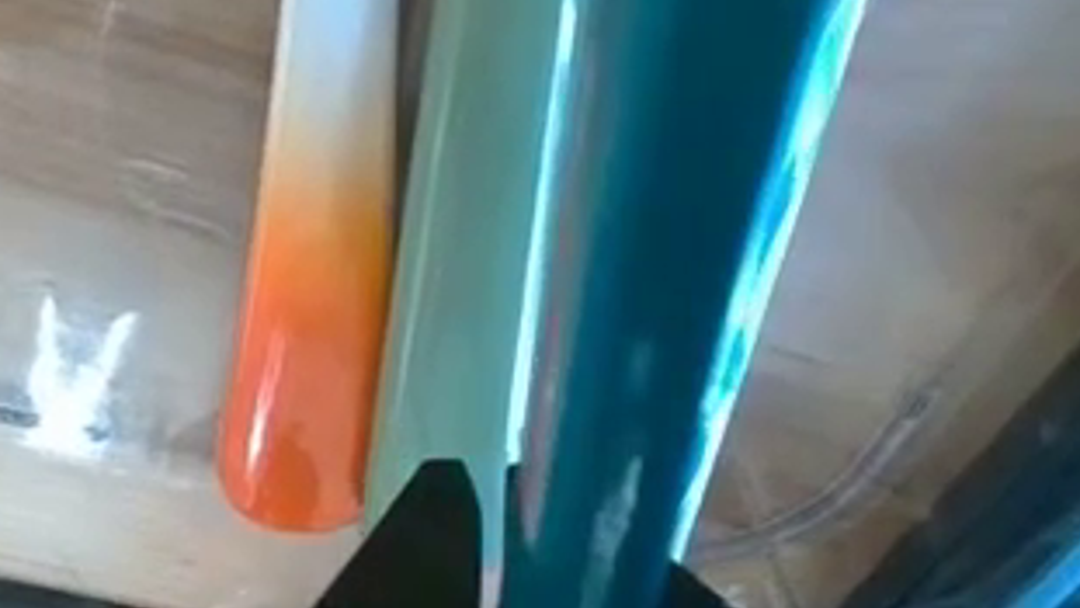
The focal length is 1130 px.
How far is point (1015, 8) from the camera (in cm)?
11.4
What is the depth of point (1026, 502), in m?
0.150
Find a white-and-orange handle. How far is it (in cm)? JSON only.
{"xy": [321, 119], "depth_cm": 11.3}
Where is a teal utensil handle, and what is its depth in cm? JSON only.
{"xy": [692, 300], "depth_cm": 4.7}
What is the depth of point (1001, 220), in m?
0.130
